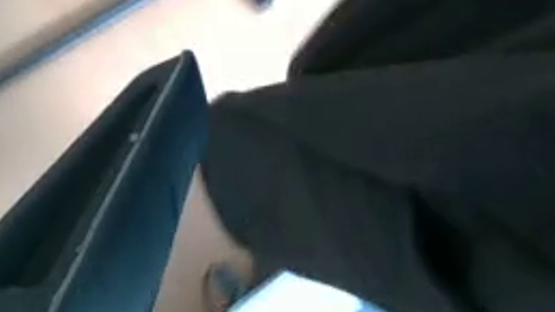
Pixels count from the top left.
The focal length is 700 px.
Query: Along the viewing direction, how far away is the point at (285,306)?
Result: 96.5 centimeters
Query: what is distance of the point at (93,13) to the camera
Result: 117.1 centimeters
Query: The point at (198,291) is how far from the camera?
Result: 117.6 centimeters
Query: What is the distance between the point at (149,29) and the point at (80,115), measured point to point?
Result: 17.1 centimeters
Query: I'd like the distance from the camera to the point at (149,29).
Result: 118.6 centimeters
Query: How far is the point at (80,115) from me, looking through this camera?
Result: 115.5 centimeters
